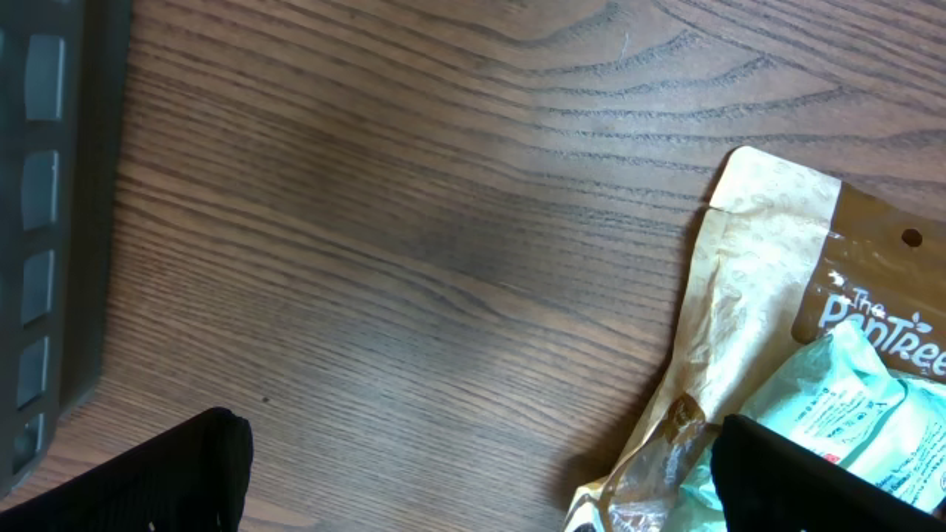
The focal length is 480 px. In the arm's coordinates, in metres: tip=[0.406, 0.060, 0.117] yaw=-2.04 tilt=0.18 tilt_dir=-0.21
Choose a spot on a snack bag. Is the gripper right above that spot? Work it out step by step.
Snack bag: at (816, 259)
Going straight down, the gripper lands at: (485, 266)
Offset right in the picture: about 0.131 m
Offset up in the picture: about 0.011 m
Picture right, in the arm's axes = (cos(yaw), sin(yaw)) = (cos(-2.04), sin(-2.04)) = (-0.452, -0.892)
Picture up, in the arm's axes = (-sin(yaw), cos(yaw)) = (0.892, -0.452)
Move = offset right * picture right + offset up * picture up = 0.131 * (-0.452, -0.892) + 0.011 * (0.892, -0.452) = (-0.049, -0.122) m
Target = tip + move = (0.406, 0.060) + (-0.049, -0.122) = (0.357, -0.062) m
Length of the move = sqrt((-0.049)^2 + (-0.122)^2) = 0.131 m
Lined up (within 0.02 m)? 0.131 >= 0.02, so no
